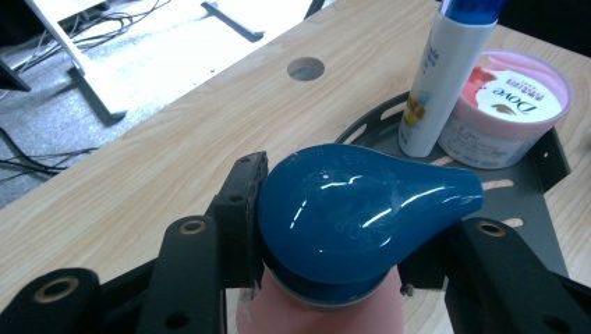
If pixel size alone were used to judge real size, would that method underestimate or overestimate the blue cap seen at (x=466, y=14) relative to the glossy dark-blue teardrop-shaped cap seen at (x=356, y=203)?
Underestimate

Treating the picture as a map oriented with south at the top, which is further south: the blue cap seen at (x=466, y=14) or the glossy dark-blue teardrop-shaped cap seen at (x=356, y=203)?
The blue cap

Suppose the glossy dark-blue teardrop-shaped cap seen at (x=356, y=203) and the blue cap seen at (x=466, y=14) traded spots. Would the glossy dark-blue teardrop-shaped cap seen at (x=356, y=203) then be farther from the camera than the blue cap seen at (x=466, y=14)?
Yes

